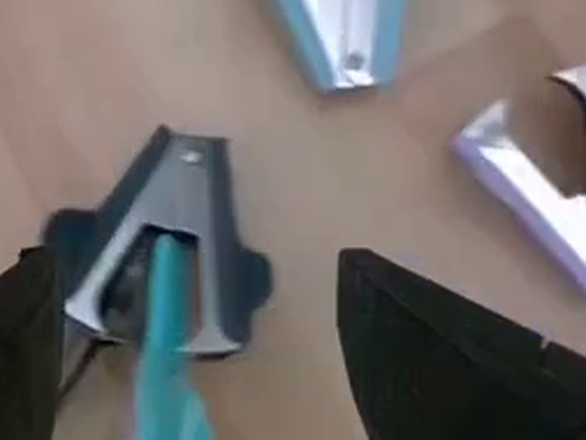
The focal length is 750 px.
viewer distance to the spot at pixel (436,424): 8.5 centimetres
distance between the spot at pixel (114,167) and the spot at pixel (557,24): 12.3 centimetres
which farther the spot at pixel (487,376) vs the spot at pixel (98,320): the spot at pixel (98,320)
